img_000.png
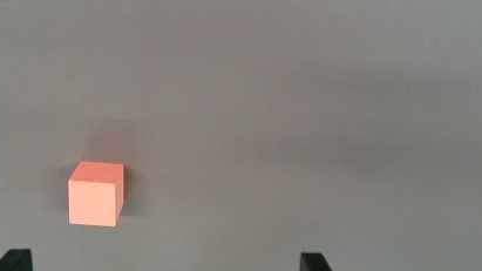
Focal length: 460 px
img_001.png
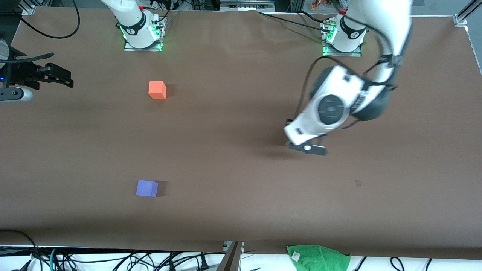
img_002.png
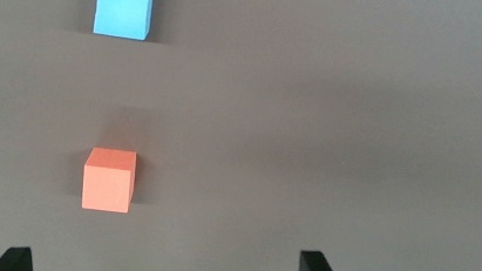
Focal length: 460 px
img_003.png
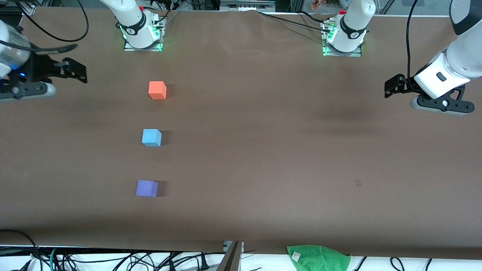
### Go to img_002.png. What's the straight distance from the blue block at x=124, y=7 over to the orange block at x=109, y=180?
It's about 22.5 cm.

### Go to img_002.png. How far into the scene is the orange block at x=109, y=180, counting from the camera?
Close to 59.2 cm.

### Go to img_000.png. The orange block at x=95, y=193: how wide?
Something like 7.4 cm.

